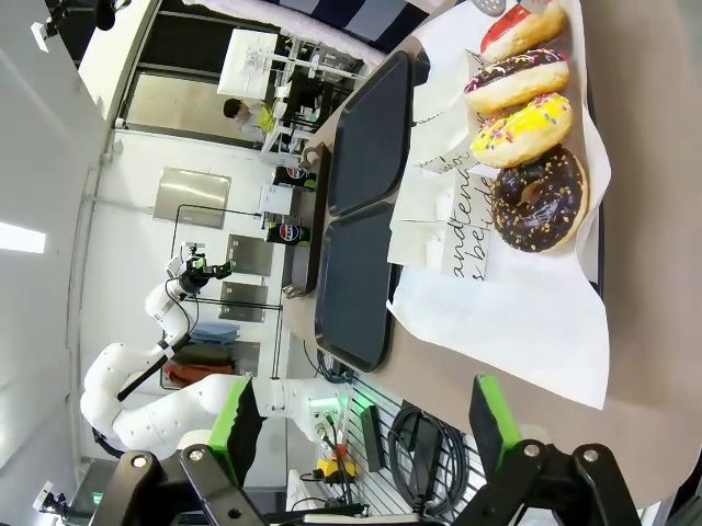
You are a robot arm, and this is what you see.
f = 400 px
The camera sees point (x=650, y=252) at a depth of 23 cm.
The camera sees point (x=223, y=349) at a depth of 303 cm.
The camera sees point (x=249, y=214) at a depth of 311 cm.
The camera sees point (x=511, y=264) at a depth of 34 cm.
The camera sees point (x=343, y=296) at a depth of 74 cm.
